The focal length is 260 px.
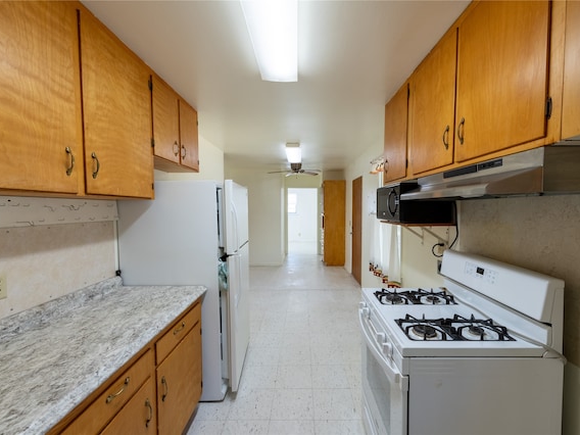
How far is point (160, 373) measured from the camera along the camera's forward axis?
1.38 m

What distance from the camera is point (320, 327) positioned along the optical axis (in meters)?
3.15

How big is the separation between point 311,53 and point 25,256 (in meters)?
1.79

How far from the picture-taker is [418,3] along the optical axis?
1.08 m

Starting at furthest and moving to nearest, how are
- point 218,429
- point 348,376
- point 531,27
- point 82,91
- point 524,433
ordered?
1. point 348,376
2. point 218,429
3. point 82,91
4. point 524,433
5. point 531,27

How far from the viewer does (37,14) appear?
990 millimetres

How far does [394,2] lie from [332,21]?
276 millimetres

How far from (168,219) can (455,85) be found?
1.93 m

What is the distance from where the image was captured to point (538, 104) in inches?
30.4

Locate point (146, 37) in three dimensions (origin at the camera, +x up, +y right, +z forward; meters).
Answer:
(0.91, -0.72, 1.37)

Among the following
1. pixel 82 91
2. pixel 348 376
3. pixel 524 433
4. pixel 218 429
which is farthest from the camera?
pixel 348 376

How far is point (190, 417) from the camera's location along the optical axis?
180 centimetres

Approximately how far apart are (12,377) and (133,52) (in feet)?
5.14

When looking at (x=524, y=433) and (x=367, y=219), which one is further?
(x=367, y=219)

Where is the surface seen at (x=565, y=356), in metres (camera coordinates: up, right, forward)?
(-0.55, 1.10, 0.98)

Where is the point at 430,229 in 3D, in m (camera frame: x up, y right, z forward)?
(-0.09, 1.11, 1.99)

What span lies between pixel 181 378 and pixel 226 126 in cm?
227

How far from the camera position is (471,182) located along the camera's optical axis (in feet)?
3.21

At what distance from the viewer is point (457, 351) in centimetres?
98

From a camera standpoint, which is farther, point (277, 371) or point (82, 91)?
point (277, 371)

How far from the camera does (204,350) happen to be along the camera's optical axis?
2006 mm

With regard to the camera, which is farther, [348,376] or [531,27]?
[348,376]

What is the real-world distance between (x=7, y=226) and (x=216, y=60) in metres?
1.31
